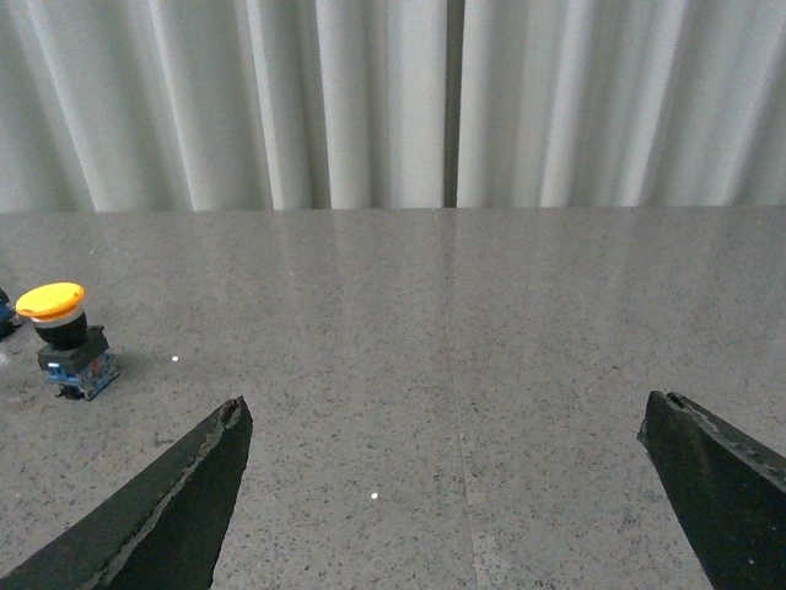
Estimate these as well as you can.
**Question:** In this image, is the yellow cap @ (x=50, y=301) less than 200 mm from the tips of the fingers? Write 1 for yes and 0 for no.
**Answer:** 0

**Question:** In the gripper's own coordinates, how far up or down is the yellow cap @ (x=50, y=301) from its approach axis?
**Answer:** down: 88 mm

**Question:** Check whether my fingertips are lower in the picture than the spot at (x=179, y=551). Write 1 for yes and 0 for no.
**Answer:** 0

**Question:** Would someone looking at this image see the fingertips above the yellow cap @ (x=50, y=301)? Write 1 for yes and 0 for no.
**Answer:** 0

